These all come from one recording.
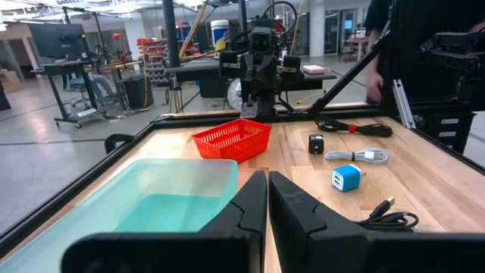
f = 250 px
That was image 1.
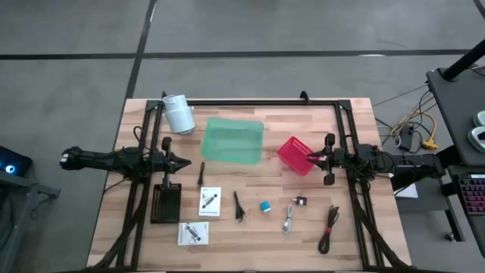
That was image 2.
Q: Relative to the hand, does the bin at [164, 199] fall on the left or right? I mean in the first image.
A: Left
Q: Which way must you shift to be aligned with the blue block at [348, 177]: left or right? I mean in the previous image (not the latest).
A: Right
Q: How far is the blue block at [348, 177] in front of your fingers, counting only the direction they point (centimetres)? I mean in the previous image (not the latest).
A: About 25.4 cm
